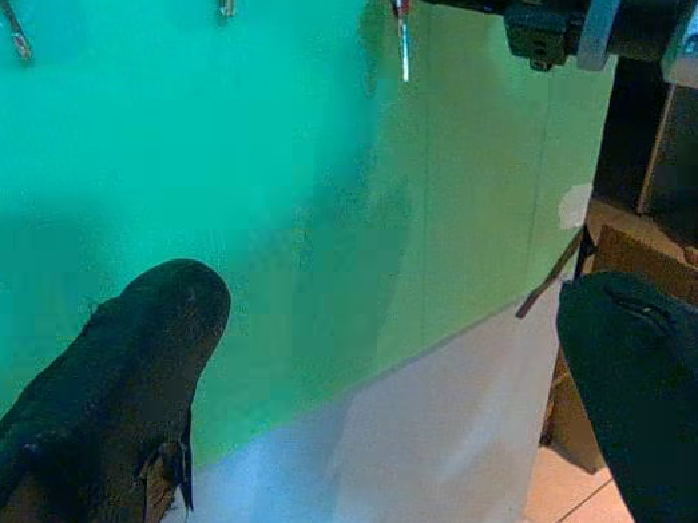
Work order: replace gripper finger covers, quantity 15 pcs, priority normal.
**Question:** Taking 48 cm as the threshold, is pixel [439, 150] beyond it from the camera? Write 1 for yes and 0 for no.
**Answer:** 0

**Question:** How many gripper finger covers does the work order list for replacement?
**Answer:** The work order lists 15 pcs.

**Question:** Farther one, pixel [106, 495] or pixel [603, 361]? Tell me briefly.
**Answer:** pixel [603, 361]

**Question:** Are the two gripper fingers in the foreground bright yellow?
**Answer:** No, they are black.

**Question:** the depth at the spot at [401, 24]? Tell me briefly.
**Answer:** It's about 29.2 cm away.

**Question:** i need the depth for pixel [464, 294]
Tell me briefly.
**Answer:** The depth is 45.3 cm.

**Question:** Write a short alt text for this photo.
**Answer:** Two dark gripper fingers reach toward a green and white panel with small metal pieces along the top.

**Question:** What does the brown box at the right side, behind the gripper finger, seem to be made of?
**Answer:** Cardboard

